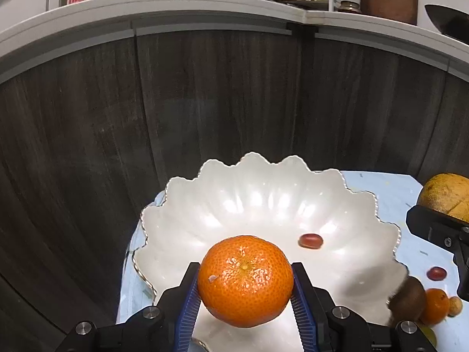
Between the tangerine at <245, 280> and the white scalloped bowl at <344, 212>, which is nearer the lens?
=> The tangerine
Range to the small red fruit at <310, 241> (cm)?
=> 28 cm
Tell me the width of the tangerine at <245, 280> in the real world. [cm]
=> 4 cm
